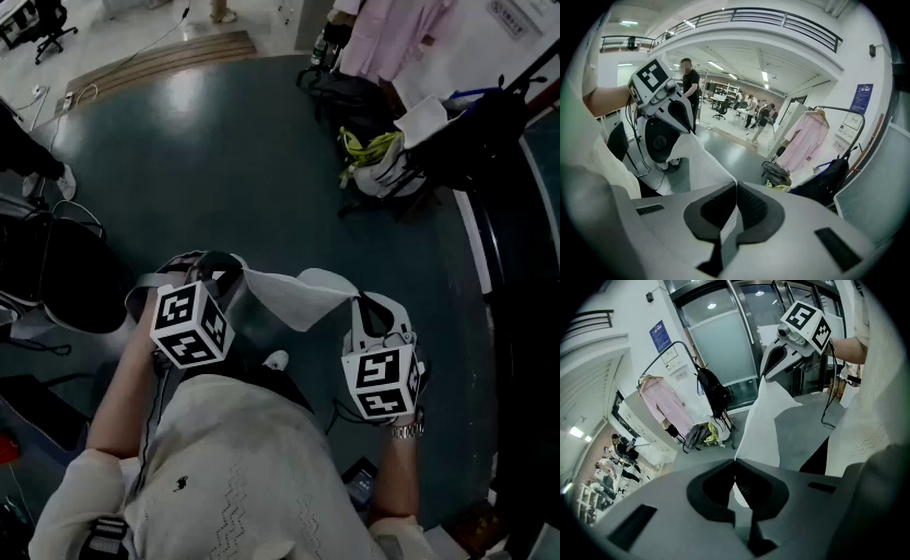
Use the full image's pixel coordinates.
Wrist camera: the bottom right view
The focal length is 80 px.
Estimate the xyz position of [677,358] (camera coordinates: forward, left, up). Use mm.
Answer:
(917, 851, 893)

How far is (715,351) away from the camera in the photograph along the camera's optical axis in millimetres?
1174

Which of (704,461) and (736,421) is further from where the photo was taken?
(736,421)

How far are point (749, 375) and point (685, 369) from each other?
3.695 feet

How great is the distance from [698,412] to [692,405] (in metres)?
0.186

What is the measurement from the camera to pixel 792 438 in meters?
1.037

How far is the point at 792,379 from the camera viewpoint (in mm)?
1474

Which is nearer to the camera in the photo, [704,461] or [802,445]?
[802,445]

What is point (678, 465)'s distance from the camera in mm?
1344

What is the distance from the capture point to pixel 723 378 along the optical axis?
1.516m

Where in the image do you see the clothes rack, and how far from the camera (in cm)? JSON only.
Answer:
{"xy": [687, 350], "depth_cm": 58.4}

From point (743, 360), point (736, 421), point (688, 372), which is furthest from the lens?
point (736, 421)

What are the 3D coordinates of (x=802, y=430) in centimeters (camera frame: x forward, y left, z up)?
(104.6, -104.2, -16.8)

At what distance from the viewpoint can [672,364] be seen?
96.2 centimetres

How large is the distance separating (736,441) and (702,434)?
22.58 inches

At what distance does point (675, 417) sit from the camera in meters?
1.091

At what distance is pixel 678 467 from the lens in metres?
1.297

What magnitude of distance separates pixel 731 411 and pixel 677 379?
127.9 centimetres
